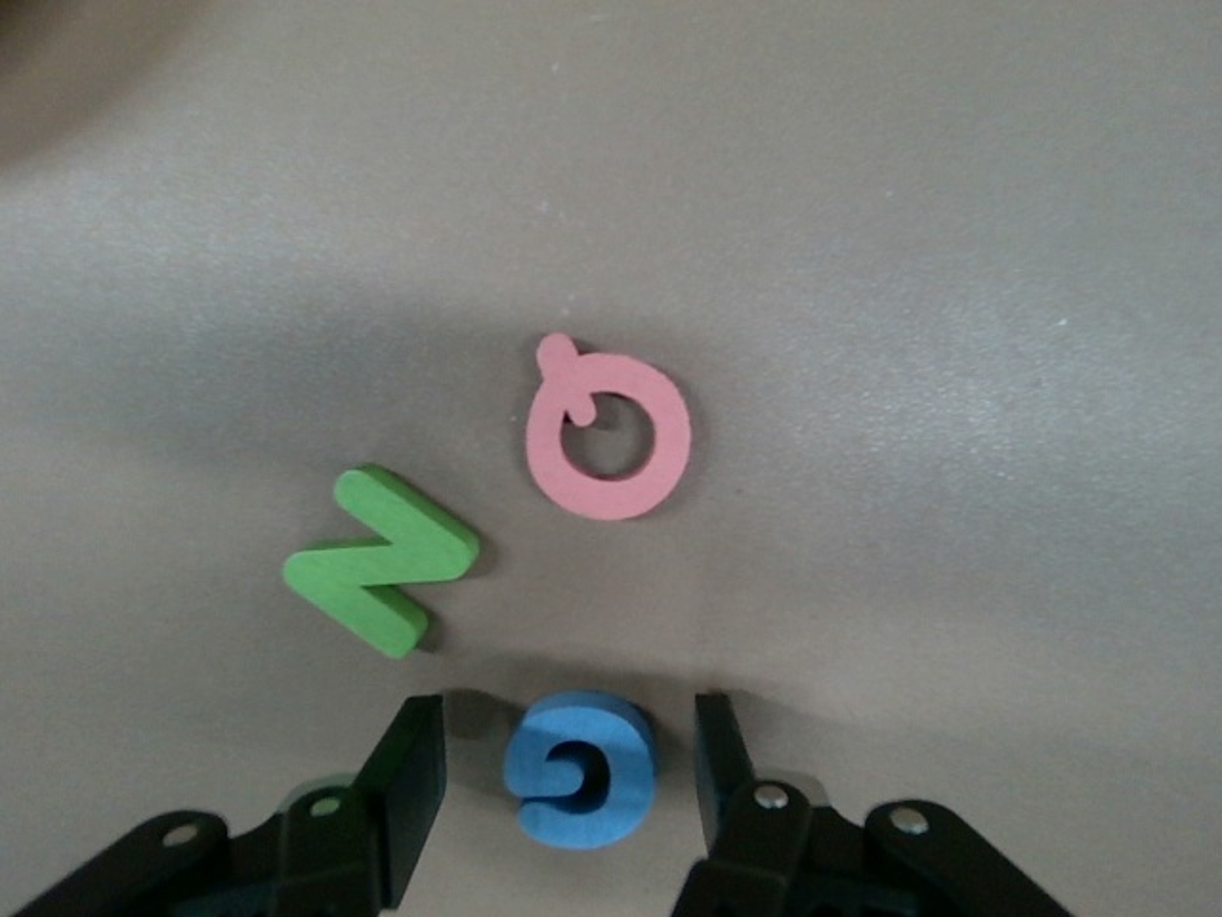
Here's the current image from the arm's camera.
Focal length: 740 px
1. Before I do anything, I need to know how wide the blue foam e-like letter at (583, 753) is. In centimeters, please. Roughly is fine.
3
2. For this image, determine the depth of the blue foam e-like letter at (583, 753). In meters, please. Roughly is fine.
0.16
